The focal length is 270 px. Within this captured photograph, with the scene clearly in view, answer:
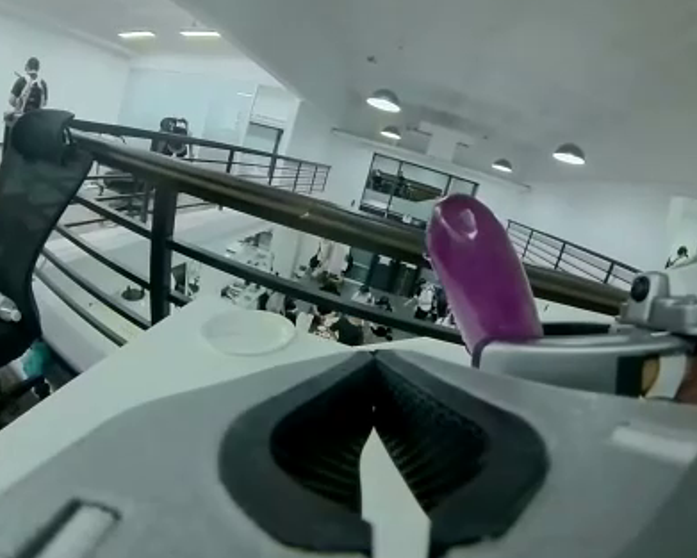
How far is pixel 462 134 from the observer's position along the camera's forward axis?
562.6 cm

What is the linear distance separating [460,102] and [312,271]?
18.832 feet

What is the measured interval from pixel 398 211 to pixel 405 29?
4.923m

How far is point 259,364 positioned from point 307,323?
16.701ft

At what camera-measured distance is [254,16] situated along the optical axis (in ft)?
6.765

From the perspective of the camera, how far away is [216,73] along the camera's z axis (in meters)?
4.420

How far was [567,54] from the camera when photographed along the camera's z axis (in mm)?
2102

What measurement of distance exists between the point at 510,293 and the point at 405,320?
572 mm

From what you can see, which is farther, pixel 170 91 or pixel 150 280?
pixel 170 91

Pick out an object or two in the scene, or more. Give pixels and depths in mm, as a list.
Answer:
- plate (246, 332): 508 mm

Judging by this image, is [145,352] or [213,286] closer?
[145,352]

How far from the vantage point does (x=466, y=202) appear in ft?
0.463

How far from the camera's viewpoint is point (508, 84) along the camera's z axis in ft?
10.851

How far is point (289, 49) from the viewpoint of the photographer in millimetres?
2932

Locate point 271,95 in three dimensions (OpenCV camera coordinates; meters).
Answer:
(-1.778, -3.931, 4.944)

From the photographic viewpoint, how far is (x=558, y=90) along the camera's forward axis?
9.378 feet

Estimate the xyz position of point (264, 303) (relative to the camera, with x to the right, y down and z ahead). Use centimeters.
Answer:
(-177.5, 55.5, 572.8)

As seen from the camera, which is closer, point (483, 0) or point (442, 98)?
point (483, 0)
